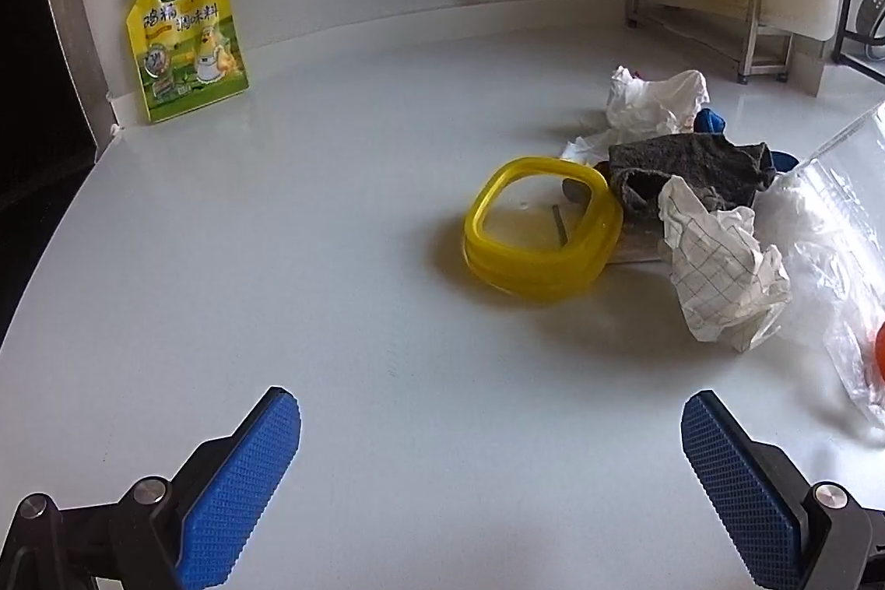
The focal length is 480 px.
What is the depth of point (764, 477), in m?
0.072
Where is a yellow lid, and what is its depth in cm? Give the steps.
Pixel: (528, 273)
Opposite edges: (472, 203), (612, 250)
Size in the image = √((612 − 472)² + (250 − 203)²) = 148 px
True size ≈ 6.9 cm
Depth = focal length × true size / size in the image = 480 × 6.9 / 148 = 22.4 cm
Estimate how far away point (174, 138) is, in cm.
37.7
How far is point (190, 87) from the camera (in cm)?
41.4
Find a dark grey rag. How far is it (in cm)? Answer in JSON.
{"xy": [726, 174], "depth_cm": 21.4}
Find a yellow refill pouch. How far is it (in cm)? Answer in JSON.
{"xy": [181, 30], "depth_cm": 38.9}
